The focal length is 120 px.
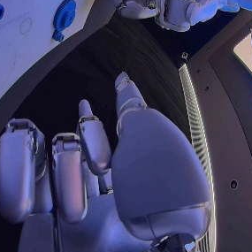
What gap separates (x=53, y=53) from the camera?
27.4 centimetres

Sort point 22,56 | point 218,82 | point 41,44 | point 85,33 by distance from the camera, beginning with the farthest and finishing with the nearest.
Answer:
point 218,82
point 85,33
point 41,44
point 22,56

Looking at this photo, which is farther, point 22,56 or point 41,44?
point 41,44

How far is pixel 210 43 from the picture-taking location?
231.7 cm

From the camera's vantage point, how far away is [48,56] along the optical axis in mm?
253

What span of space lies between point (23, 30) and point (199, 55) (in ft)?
11.237

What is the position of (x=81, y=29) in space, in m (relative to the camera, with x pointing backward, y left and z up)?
(-0.327, 0.146, 0.257)

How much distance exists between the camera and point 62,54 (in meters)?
0.335

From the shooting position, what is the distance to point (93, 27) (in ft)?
1.510

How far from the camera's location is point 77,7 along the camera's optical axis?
21.7 cm

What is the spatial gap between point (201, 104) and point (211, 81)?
1.571ft

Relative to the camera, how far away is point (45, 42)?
18.9 centimetres

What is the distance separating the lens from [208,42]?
242.0 cm

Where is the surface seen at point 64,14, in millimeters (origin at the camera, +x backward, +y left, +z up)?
(-172, 115, 174)

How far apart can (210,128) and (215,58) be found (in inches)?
57.60

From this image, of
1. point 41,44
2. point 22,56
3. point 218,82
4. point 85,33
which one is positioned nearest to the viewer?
point 22,56

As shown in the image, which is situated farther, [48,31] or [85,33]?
[85,33]

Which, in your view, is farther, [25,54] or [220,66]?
[220,66]

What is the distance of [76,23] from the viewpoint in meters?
0.269

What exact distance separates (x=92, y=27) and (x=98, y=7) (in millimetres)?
103

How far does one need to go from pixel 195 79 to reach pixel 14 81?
2.862m

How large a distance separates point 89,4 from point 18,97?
0.278 m

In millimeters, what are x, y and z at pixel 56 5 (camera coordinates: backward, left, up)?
(-147, 121, 173)
